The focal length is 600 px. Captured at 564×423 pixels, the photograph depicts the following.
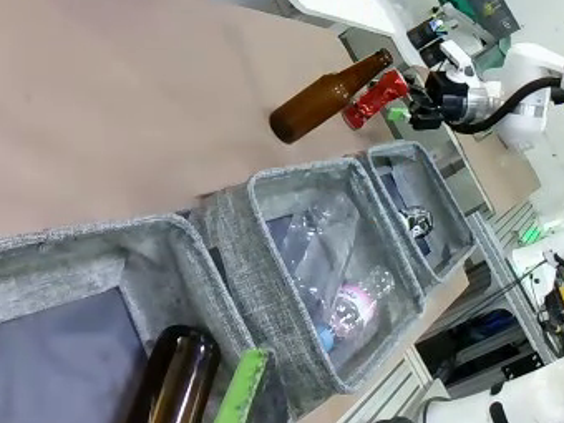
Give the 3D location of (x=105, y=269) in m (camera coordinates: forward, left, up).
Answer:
(0.485, 0.147, -0.048)

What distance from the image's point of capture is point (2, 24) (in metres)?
0.53

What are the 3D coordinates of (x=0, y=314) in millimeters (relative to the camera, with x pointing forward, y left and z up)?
(396, 202, -74)

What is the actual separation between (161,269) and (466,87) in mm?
746

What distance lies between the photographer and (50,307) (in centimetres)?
43.7

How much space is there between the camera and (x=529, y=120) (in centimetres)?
101.3

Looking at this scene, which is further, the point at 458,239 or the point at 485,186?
the point at 485,186

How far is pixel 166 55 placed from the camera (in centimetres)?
72.1

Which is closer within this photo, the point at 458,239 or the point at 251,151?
the point at 251,151

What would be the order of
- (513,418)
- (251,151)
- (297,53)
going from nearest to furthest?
(251,151) < (513,418) < (297,53)

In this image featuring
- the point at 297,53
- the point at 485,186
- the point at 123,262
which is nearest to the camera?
the point at 123,262

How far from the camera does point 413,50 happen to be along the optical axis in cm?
205.4

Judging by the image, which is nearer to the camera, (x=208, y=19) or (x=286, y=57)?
(x=208, y=19)

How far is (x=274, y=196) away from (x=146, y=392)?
0.31 m

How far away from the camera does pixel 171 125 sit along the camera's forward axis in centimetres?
66.6

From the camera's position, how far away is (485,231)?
1.88 meters

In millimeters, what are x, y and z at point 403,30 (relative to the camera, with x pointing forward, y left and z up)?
(2030, -425, 640)

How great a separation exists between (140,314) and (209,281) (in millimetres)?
71

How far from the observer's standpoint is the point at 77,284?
0.46 m

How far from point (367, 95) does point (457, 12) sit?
1316 mm

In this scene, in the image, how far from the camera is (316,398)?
0.53m

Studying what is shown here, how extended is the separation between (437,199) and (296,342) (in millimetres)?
619

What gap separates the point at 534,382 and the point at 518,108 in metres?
0.48
